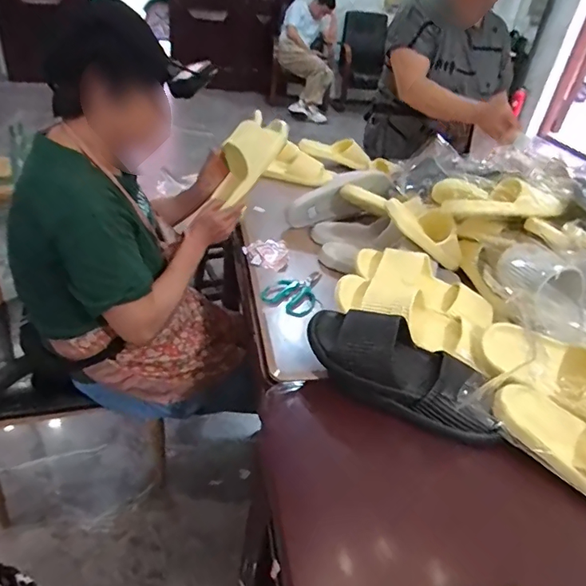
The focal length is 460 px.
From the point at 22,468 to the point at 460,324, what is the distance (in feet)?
4.146

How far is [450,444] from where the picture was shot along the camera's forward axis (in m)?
0.645

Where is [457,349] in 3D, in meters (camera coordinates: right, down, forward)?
(0.259, 0.088, 0.721)

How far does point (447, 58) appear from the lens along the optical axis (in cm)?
138.1

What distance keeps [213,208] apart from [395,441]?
0.574 meters

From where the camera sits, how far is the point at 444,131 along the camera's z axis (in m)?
1.567

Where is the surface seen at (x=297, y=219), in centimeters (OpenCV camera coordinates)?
(1.0, -17.1, 107.2)

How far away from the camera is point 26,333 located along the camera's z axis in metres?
1.003

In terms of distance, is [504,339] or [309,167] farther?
[309,167]

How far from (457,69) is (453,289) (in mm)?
885

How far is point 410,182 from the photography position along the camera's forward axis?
101.5 centimetres

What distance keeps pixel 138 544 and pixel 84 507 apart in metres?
0.181

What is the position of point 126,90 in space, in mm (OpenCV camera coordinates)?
(-289, -352, 797)

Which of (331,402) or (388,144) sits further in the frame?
(388,144)

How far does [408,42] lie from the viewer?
139.8 centimetres

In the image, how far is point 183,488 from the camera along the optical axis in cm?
142.3

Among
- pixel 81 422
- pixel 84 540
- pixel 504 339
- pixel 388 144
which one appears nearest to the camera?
pixel 504 339

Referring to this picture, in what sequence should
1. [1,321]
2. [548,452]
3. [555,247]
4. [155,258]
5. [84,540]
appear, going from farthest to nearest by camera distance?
1. [84,540]
2. [1,321]
3. [155,258]
4. [555,247]
5. [548,452]

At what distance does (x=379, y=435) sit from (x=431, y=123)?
4.033 feet

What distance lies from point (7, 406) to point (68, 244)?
0.439 meters

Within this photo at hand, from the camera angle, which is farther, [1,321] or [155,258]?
[1,321]

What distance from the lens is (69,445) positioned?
1.398 m

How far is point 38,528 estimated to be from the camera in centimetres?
118.9
